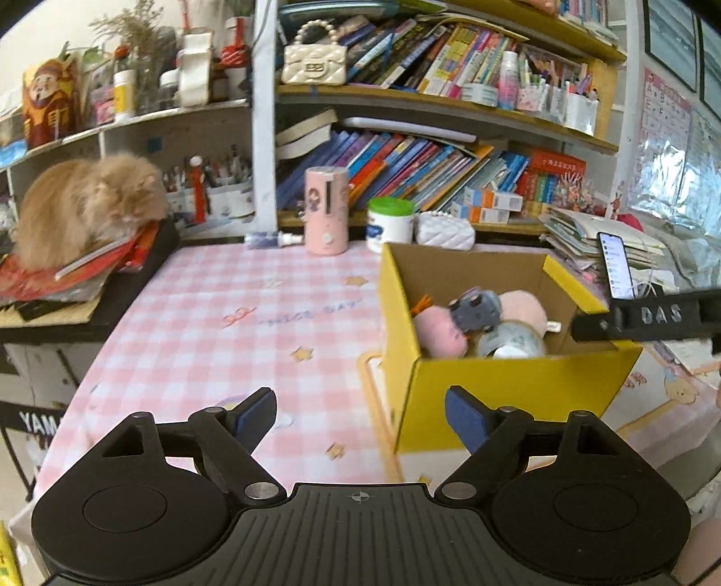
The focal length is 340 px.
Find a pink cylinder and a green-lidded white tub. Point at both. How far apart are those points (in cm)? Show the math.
Pink cylinder: pixel (326, 212), depth ≈ 60.0 cm
Green-lidded white tub: pixel (390, 226), depth ≈ 62.5 cm
Offset across the image ≈ 12.2 cm
Depth offset = 62.5 − 60.0 = 2.5 cm
Straight-line distance = √(offset across the image² + depth offset²) = √(12.2² + 2.5²) = 12.5 cm
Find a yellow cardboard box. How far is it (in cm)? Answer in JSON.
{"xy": [518, 397], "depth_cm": 25.6}
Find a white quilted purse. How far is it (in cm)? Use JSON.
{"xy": [446, 230], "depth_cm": 67.8}
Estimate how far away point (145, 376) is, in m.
0.345
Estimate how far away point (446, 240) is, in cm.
68.4
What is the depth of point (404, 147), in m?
0.716
